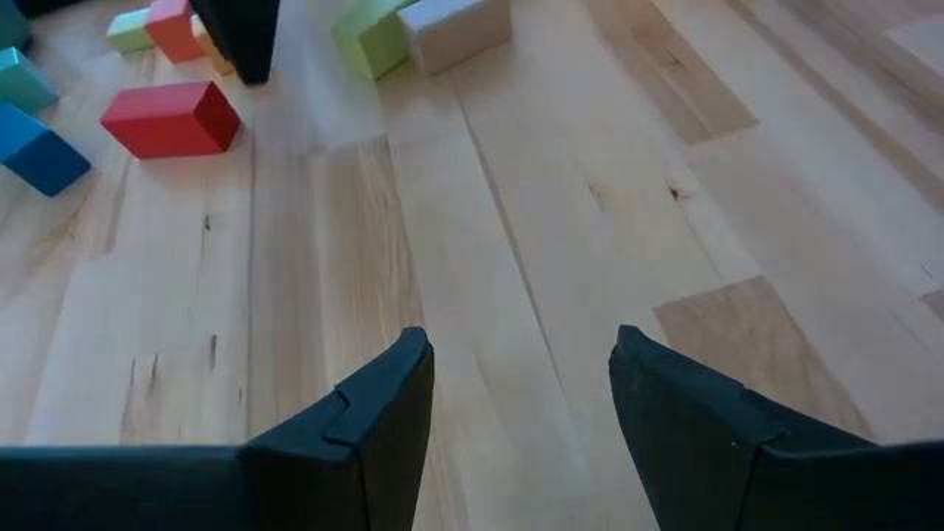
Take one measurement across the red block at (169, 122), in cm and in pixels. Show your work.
True size ≈ 3.9 cm
Edge pixels: (167, 85), (172, 154)
Size in pixels = √((172 − 167)² + (154 − 85)²) = 69 px
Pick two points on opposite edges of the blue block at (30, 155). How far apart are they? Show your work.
True size ≈ 2.9 cm
Edge pixels: (17, 173), (49, 130)
Size in pixels = √((49 − 17)² + (173 − 130)²) = 54 px
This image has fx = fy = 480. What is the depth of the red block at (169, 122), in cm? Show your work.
Depth = focal length × true size / size in pixels = 480 × 3.9 / 69 = 27.1 cm
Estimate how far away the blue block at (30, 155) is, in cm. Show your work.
Depth = focal length × true size / size in pixels = 480 × 2.9 / 54 = 25.8 cm
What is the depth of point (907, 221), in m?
0.188
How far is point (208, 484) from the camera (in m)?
0.036
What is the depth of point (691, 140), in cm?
22.9
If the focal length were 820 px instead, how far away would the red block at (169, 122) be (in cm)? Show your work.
Depth = focal length × true size / size in pixels = 820 × 3.9 / 69 = 46.3 cm
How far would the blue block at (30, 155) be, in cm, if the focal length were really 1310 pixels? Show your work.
Depth = focal length × true size / size in pixels = 1310 × 2.9 / 54 = 70.4 cm
